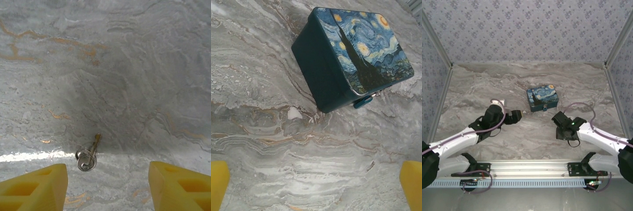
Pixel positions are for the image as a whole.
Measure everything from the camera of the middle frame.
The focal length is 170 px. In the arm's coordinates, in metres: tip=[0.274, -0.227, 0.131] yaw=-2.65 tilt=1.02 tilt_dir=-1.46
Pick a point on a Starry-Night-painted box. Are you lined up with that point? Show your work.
Starry-Night-painted box: at (353, 52)
Where the gripper would land if lowered vertically: (257, 180)
Gap right in the image ≈ 0.083 m
Gap up in the image ≈ 0.152 m
Image right, in the arm's axes = (cos(yaw), sin(yaw)) = (cos(-2.65), sin(-2.65)) = (-0.882, -0.472)
Image up, in the arm's axes = (-sin(yaw), cos(yaw)) = (0.472, -0.882)
Move = gap right × image right + gap up × image up = 0.083 × (-0.882, -0.472) + 0.152 × (0.472, -0.882) = (-0.001, -0.173) m
Target = tip + move = (0.274, -0.227) + (-0.001, -0.173) = (0.273, -0.400) m
Length of the move = √((-0.001)² + (-0.173)²) = 0.173 m
Lined up (within 0.02 m)? 0.173 ≥ 0.02, so no
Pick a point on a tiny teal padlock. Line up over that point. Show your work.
Tiny teal padlock: at (362, 102)
Where the gripper would land if lowered vertically: (257, 180)
Gap right in the image ≈ 0.150 m
Gap up in the image ≈ 0.122 m
Image right, in the arm's axes = (cos(yaw), sin(yaw)) = (cos(-2.65), sin(-2.65)) = (-0.882, -0.472)
Image up, in the arm's axes = (-sin(yaw), cos(yaw)) = (0.472, -0.882)
Move = gap right × image right + gap up × image up = 0.150 × (-0.882, -0.472) + 0.122 × (0.472, -0.882) = (-0.075, -0.178) m
Target = tip + move = (0.274, -0.227) + (-0.075, -0.178) = (0.199, -0.405) m
Length of the move = √((-0.075)² + (-0.178)²) = 0.193 m
Lined up before the move (within 0.02 m)? 0.193 ≥ 0.02, so no
